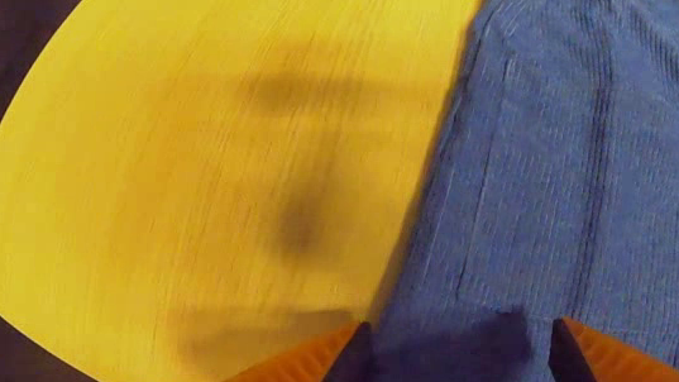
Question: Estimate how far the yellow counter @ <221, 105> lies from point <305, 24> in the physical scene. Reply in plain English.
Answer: Point <305, 24> and the yellow counter @ <221, 105> are 8.1 centimeters apart.

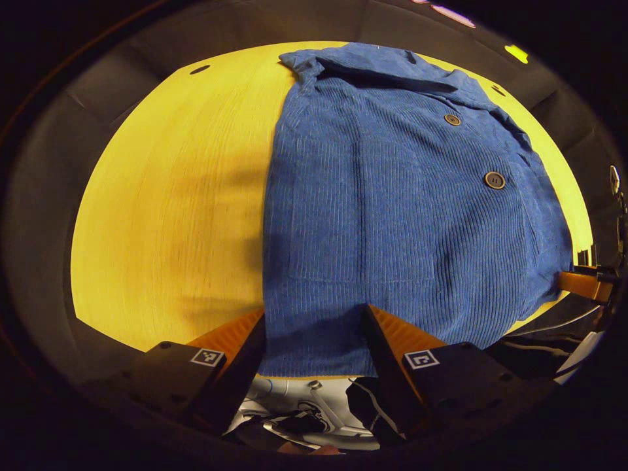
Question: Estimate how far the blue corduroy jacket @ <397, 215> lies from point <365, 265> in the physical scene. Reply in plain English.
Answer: Point <365, 265> and the blue corduroy jacket @ <397, 215> are 5.5 centimeters apart.

